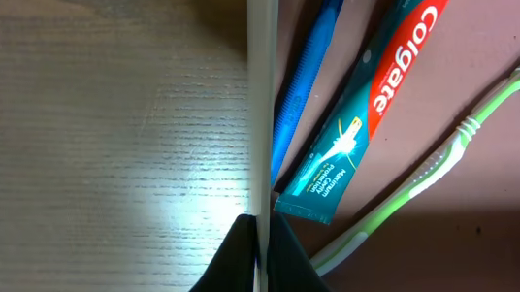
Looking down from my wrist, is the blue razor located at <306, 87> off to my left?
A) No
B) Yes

A) No

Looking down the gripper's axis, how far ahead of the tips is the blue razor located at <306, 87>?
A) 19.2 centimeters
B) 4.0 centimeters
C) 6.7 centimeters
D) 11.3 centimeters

C) 6.7 centimeters

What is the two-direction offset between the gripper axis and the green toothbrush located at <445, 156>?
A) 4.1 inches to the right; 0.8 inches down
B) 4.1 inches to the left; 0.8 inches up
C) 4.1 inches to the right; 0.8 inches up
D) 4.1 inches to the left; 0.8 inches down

A) 4.1 inches to the right; 0.8 inches down

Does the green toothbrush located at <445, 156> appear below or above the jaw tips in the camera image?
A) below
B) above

B) above

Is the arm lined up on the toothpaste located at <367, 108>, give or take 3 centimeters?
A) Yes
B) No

B) No

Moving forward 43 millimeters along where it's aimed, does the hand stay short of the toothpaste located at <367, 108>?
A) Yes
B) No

A) Yes

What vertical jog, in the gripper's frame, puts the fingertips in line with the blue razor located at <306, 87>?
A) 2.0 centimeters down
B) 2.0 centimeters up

B) 2.0 centimeters up

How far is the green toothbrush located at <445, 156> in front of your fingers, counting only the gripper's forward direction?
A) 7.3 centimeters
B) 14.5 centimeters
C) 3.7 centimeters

A) 7.3 centimeters

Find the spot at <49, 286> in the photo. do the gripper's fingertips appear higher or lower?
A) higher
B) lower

A) higher

